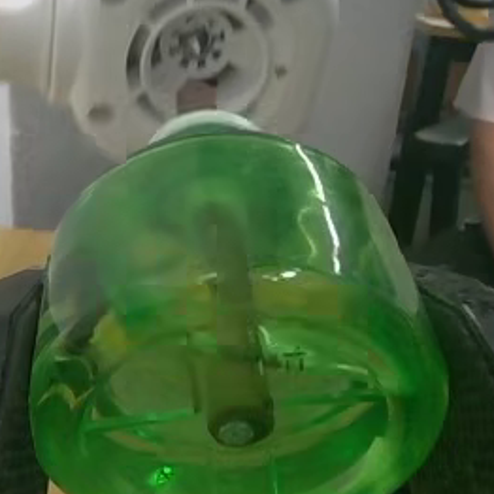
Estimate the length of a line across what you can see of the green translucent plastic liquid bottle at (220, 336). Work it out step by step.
Physical size ≈ 3.9 cm
Opposite edges: (38, 336), (430, 336)
Size in pixels = 430 - 38 = 392 px
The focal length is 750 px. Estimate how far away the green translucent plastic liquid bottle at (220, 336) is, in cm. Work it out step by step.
Depth = focal length × physical size / size in pixels = 750 × 3.9 / 392 = 7.5 cm
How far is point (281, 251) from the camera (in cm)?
7.2
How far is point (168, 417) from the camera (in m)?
0.075
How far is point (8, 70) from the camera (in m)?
0.153
